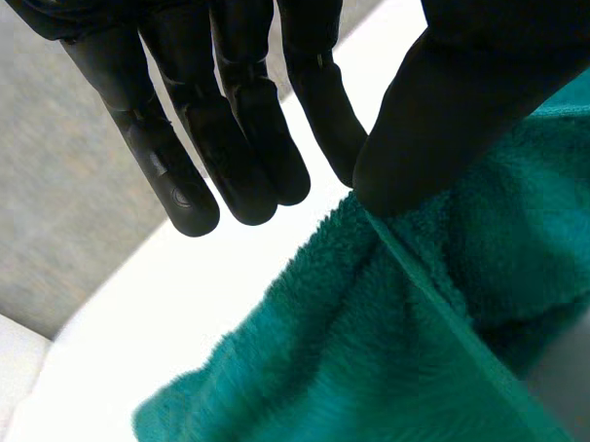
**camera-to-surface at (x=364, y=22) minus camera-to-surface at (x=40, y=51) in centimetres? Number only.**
11.5

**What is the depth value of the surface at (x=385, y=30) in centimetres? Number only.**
52.3

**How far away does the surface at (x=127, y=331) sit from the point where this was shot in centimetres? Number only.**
40.4

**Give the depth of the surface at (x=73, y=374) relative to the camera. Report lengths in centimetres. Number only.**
42.6

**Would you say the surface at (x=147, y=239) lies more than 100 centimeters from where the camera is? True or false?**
false

